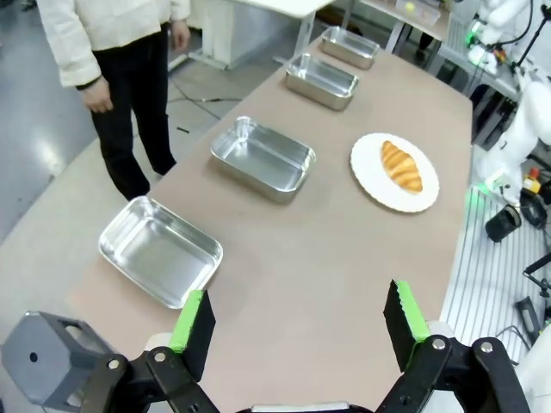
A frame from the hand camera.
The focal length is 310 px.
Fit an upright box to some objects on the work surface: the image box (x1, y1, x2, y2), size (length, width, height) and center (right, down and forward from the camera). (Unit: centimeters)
1. silver metal tray: [99, 196, 223, 309], [18.2, 12.7, 4.2], [-19.1, 7.3, 48.5] cm
2. silver metal tray: [211, 117, 316, 203], [18.6, 13.8, 5.2], [-2.9, -9.0, 61.0] cm

